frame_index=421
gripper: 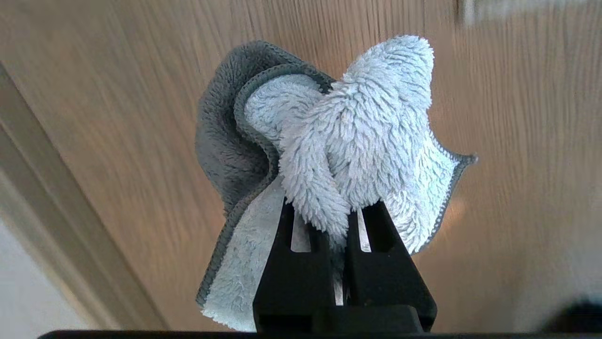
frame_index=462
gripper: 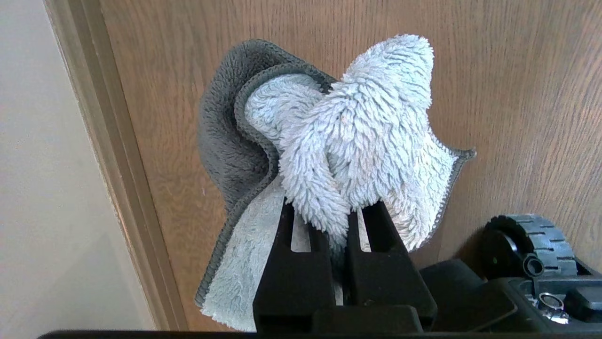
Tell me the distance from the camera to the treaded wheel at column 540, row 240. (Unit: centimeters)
42.8 cm

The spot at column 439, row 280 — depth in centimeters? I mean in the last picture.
47.3 cm

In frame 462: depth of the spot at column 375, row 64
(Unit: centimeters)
10.5 cm

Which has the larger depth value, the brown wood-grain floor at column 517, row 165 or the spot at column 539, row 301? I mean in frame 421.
the spot at column 539, row 301

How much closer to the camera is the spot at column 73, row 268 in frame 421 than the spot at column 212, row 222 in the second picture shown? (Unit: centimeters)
22.6 cm

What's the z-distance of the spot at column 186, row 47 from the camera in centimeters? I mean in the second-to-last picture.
26.3 cm

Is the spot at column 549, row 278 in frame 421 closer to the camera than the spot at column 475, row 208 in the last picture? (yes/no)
yes

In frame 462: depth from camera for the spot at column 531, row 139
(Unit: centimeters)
47.4 cm

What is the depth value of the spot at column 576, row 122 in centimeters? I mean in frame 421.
30.4 cm

